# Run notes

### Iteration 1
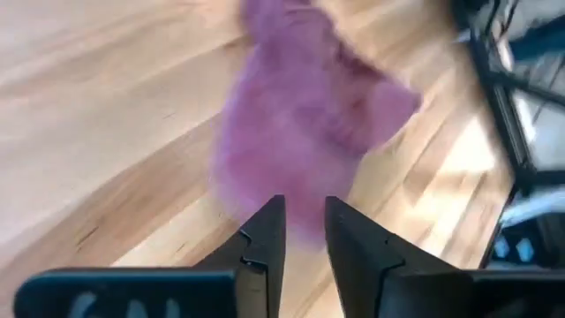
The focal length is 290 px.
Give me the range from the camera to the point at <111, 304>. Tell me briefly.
3.5 centimeters from the camera.

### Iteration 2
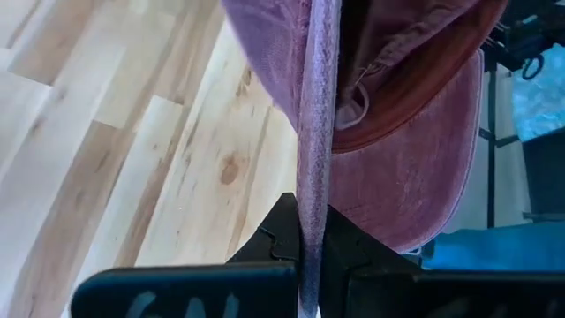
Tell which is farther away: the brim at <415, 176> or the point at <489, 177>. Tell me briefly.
The point at <489, 177>, I'd say.
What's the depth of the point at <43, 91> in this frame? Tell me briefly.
Around 28.9 centimeters.
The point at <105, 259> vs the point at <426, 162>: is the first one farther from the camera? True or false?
True

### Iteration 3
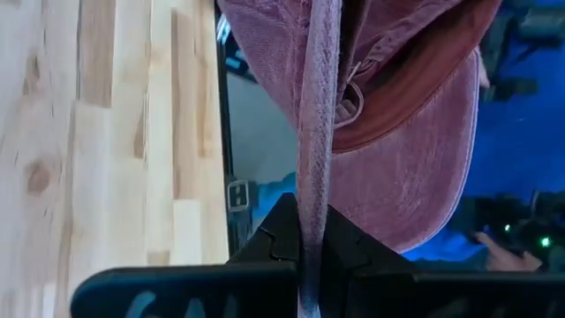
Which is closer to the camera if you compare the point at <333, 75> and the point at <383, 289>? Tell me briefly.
the point at <383, 289>
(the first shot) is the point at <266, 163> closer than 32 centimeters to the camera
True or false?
True
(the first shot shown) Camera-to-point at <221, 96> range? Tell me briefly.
21.9 centimeters.
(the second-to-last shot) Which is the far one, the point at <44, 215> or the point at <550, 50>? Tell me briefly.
The farther one is the point at <550, 50>.
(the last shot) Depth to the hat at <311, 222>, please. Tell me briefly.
Roughly 8.0 centimeters.
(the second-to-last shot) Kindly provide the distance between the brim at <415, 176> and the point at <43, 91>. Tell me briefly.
About 35.5 centimeters.
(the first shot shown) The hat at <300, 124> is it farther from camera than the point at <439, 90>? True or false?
False
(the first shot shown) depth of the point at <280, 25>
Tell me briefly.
24.2 centimeters.
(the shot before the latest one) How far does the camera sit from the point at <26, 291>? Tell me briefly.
Maybe 25.5 centimeters.
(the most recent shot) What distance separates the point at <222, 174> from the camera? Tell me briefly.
That's 50.6 centimeters.
